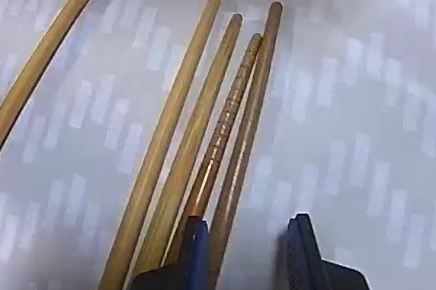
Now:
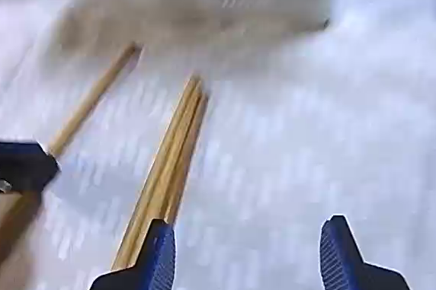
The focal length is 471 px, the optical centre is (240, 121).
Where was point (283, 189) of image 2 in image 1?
[331, 194]
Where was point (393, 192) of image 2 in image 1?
out of view
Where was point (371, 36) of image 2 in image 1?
out of view
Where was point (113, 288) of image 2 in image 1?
on the gripper
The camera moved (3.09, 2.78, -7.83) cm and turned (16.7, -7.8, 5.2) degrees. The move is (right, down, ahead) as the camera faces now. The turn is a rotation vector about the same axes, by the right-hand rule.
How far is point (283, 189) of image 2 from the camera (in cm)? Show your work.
In image 1: (331, 194)
Lens distortion: small
Corrected for the turn = (331, 194) rotated by (-16.7, 7.8, -5.2) degrees = (426, 339)
Parallax in y = 339 - 189 = 150 px
Pixels from centre = 339 - 121 = 218 px
Depth = (focal length * move down - pixels from centre * move ahead) / parallax = (471 * 2.78 - 218 * (-7.83)) / 150 = (1309.38 - (-1706.94)) / 150 = 3016.32 / 150 = 20.1 cm
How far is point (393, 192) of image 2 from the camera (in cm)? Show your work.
In image 1: out of view, so can't triangulate
Depth ≈ 18.8 cm
